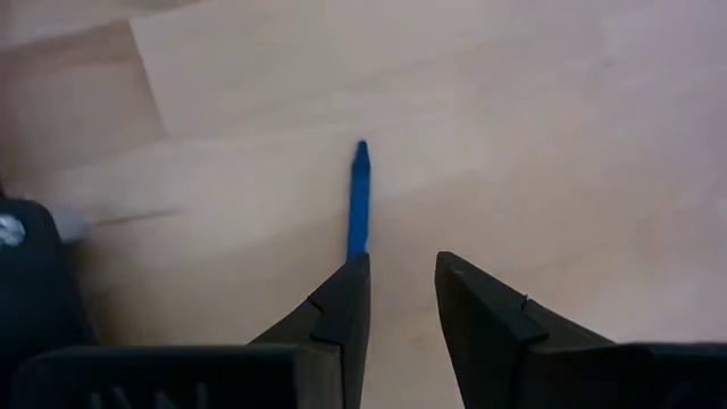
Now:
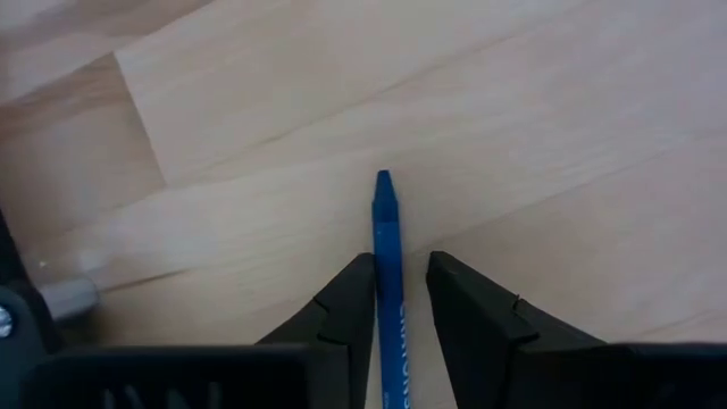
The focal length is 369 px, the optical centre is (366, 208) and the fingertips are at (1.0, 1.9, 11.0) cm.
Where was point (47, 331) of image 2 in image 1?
[58, 248]
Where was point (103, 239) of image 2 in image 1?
[94, 180]
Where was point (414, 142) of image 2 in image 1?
[384, 123]
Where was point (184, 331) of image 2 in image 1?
[169, 264]
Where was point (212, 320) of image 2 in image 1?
[196, 256]
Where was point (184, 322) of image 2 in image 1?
[169, 256]
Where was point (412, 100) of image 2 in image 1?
[384, 93]
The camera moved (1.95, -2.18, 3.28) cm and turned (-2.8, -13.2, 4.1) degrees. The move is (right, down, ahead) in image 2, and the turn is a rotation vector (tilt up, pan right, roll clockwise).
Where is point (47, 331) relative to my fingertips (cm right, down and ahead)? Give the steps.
Match in image 1: (58, 248)
Lens distortion: small
Corrected for the turn = (58, 248) rotated by (2.8, 13.2, -4.1) degrees = (184, 241)
Parallax in x = 184 - 47 = 137 px
Pixels from centre = 184 - 366 = -182 px
Depth = (focal length * move right - pixels from centre * move ahead) / parallax = (369 * 1.95 - (-182) * 3.28) / 137 = (719.55 - (-596.96)) / 137 = 1316.51 / 137 = 9.6 cm
Right of the camera ≈ -8.5 cm
Down from the camera ≈ 3.3 cm
From the fingertips = (right, down, depth) - fingertips = (-8.5, 3.3, 9.6) - (1.0, 1.9, 11.0) = (-9.5, 1.4, -1.4) cm
Between the fingers? no
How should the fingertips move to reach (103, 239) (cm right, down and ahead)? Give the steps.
Match in image 1: (94, 180)
Lens distortion: small
Corrected for the turn = (94, 180) rotated by (2.8, 13.2, -4.1) degrees = (206, 181)
Parallax in x = 206 - 103 = 103 px
Pixels from centre = 206 - 366 = -160 px
Depth = (focal length * move right - pixels from centre * move ahead) / parallax = (369 * 1.95 - (-160) * 3.28) / 103 = (719.55 - (-524.8)) / 103 = 1244.35 / 103 = 12.1 cm
Right of the camera = (x - centre x) * depth / focal length = (103 - 366) * 12.1 / 369 = -8.6 cm
Down from the camera = (y - centre y) * depth / focal length = (239 - 208) * 12.1 / 369 = 1.0 cm
From the fingertips = (right, down, depth) - fingertips = (-8.6, 1.0, 12.1) - (1.0, 1.9, 11.0) = (-9.6, -0.9, 1.1) cm
Between the fingers? no
